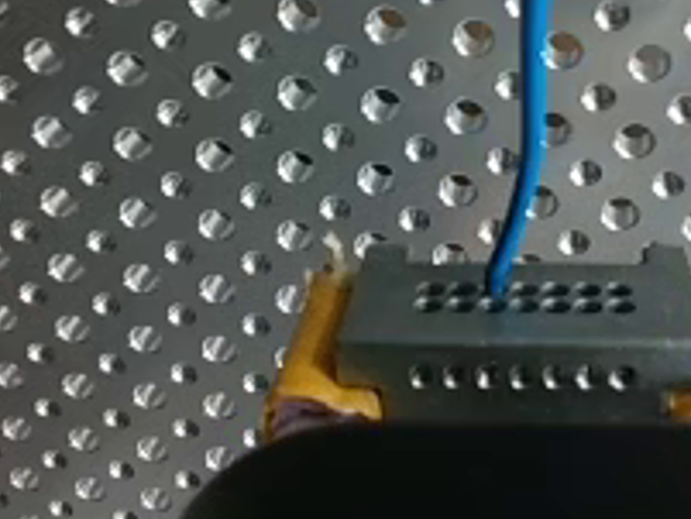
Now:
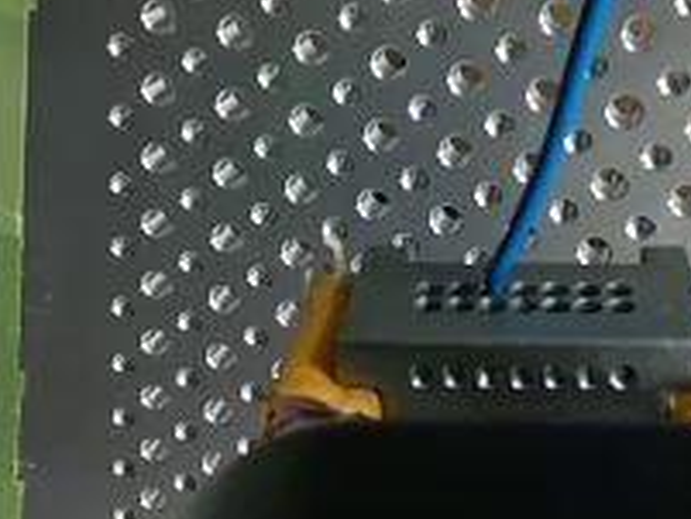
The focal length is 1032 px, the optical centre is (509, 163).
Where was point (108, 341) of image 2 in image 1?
out of view
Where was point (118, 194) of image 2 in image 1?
out of view
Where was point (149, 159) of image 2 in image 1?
out of view
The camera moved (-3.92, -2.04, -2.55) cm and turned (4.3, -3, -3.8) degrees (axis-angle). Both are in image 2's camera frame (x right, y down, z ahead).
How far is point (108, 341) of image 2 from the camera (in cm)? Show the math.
Match in image 1: out of view, so can't triangulate
Estimated depth ≈ 30.8 cm
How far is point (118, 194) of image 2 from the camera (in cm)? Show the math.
Match in image 1: out of view, so can't triangulate
Estimated depth ≈ 28.7 cm
